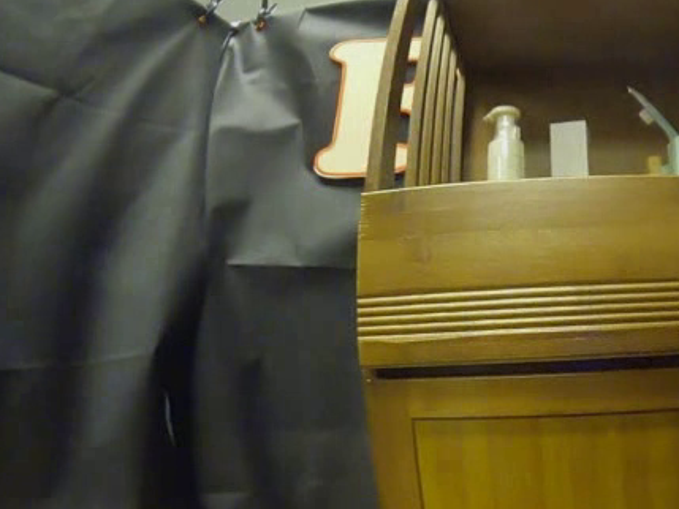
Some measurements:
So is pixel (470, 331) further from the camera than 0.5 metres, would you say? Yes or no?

no

